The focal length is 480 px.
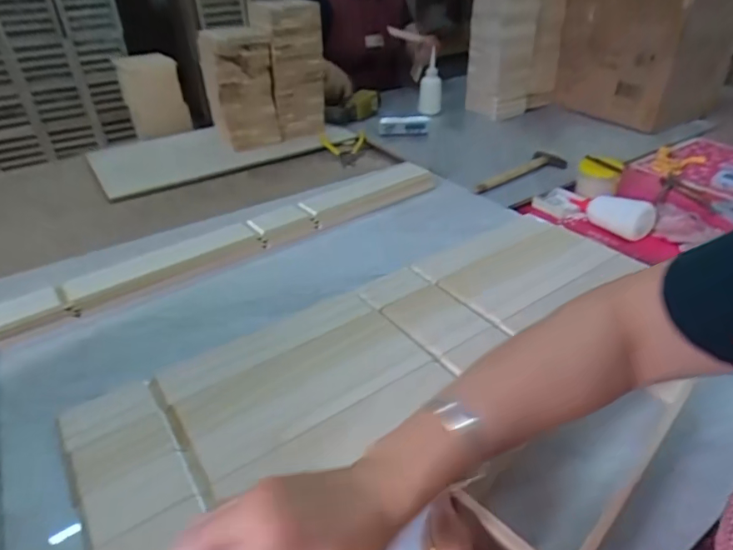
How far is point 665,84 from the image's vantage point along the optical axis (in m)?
1.130

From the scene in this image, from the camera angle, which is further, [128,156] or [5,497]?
[128,156]

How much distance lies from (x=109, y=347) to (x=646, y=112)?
4.103 ft

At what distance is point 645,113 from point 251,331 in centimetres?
109.8

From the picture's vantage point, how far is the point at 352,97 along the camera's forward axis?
1305mm

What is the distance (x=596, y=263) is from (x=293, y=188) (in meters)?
0.682

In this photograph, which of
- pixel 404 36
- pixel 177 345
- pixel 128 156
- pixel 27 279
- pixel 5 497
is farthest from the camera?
pixel 404 36

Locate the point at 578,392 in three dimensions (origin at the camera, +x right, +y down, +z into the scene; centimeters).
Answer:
(14.6, 8.1, 33.1)

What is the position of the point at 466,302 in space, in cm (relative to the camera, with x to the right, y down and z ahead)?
(13.4, 3.6, 64.3)

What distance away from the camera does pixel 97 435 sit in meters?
0.481

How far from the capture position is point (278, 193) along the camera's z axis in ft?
3.703

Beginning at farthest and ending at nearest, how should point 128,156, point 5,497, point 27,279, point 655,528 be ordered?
1. point 128,156
2. point 27,279
3. point 5,497
4. point 655,528

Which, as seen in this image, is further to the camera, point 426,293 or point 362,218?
point 362,218

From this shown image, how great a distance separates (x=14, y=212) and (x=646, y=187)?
130.4 centimetres

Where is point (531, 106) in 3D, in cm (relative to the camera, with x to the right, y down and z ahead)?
(46.3, -47.4, 135.5)

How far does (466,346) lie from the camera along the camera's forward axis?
0.577m

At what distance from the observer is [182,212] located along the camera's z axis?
3.358 feet

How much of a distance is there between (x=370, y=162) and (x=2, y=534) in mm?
962

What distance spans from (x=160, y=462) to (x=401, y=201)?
0.603 meters

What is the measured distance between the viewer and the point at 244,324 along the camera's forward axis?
0.636m

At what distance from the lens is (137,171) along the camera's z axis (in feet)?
4.230

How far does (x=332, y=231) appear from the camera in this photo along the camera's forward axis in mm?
819
